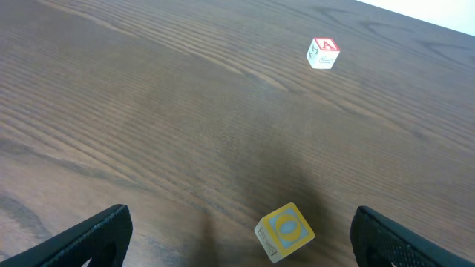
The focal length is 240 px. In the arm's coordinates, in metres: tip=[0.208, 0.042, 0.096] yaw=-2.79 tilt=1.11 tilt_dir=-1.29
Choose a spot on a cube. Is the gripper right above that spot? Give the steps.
Cube: at (283, 230)
Spot straight below the gripper: (216, 264)
Gap right in the picture ≈ 0.043 m
Gap up in the picture ≈ 0.018 m
Picture right, in the arm's axes = (cos(yaw), sin(yaw)) = (cos(-2.79), sin(-2.79)) = (-0.939, -0.344)
Picture up, in the arm's axes = (-sin(yaw), cos(yaw)) = (0.344, -0.939)
Move = gap right × picture right + gap up × picture up = 0.043 × (-0.939, -0.344) + 0.018 × (0.344, -0.939) = (-0.034, -0.032) m
New position = tip + move = (0.208, 0.042) + (-0.034, -0.032) = (0.174, 0.010) m
Length of the move = √((-0.034)² + (-0.032)²) = 0.047 m
Lined up (within 0.02 m)? 0.047 ≥ 0.02, so no
